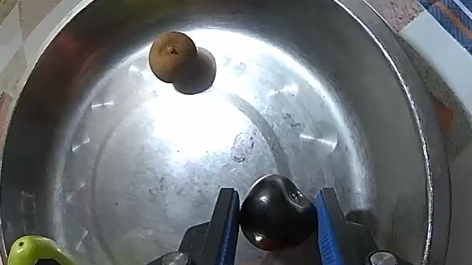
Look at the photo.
**Imagine sliding the steel bowl at 115,159 to where the small brown fruit at 172,50 is: how far left/right, up/down and forward/back does it go, by the camera's axes? (in inches)**
1.5 inches to the right, then 2.2 inches up, then 0.7 inches back

**Is the width of the small brown fruit at 172,50 smaller than 2 inches? Answer yes or no.**
yes

